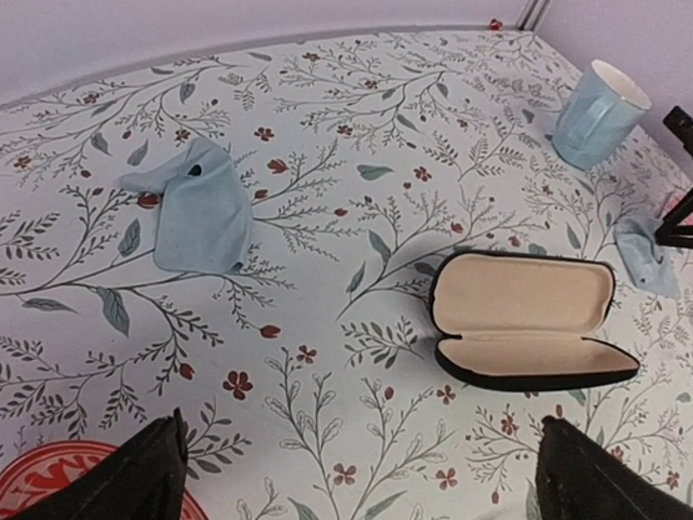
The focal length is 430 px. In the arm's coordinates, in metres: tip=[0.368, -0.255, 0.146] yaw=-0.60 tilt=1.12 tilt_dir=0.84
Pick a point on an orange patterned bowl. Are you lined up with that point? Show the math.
Orange patterned bowl: pixel (46, 469)
Going straight down, the gripper lands at: (292, 484)
Error right in the image ≈ -0.117 m
Error up in the image ≈ -0.017 m (measured in the arm's xy plane; from this camera angle, the point appears above the landing spot)
Image right, in the arm's axes = (cos(yaw), sin(yaw)) = (cos(-0.60), sin(-0.60)) = (0.825, -0.565)
Image up, in the arm's axes = (-sin(yaw), cos(yaw)) = (0.565, 0.825)
Move = error right × image right + error up × image up = -0.117 × (0.825, -0.565) + (-0.017) × (0.565, 0.825) = (-0.106, 0.052) m
Goal = tip + move = (0.368, -0.255) + (-0.106, 0.052) = (0.262, -0.203) m
Length of the move = √((-0.106)² + 0.052²) = 0.118 m
Lined up (within 0.02 m)? 0.118 ≥ 0.02, so no
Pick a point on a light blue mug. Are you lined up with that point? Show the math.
Light blue mug: pixel (607, 104)
Going straight down, the gripper lands at: (292, 484)
Error right in the image ≈ 0.265 m
Error up in the image ≈ 0.306 m
Image right, in the arm's axes = (cos(yaw), sin(yaw)) = (cos(-0.60), sin(-0.60)) = (0.825, -0.565)
Image up, in the arm's axes = (-sin(yaw), cos(yaw)) = (0.565, 0.825)
Move = error right × image right + error up × image up = 0.265 × (0.825, -0.565) + 0.306 × (0.565, 0.825) = (0.392, 0.103) m
Goal = tip + move = (0.368, -0.255) + (0.392, 0.103) = (0.760, -0.152) m
Length of the move = √(0.392² + 0.103²) = 0.405 m
Lined up (within 0.02 m)? 0.405 ≥ 0.02, so no
